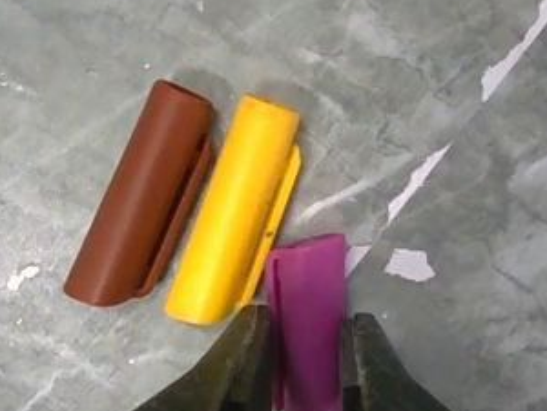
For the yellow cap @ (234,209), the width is 14 millimetres.
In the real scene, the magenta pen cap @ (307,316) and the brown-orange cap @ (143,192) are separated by 37 millimetres, point to point.
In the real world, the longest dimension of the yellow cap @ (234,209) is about 42 millimetres.
